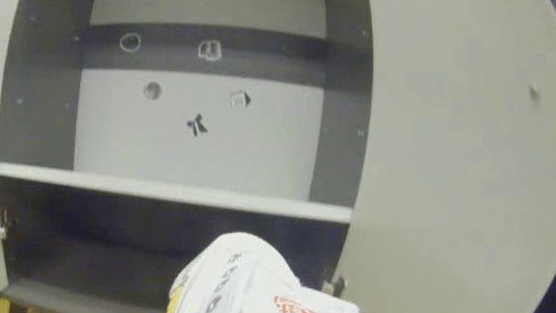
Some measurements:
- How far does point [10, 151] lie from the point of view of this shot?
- 13.2 inches
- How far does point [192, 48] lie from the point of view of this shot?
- 23.5 inches
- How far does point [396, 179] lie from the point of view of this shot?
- 11.5 inches
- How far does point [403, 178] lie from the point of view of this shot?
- 11.1 inches
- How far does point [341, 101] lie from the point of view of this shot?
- 20.0 inches
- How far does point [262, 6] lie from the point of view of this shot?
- 24.0 inches
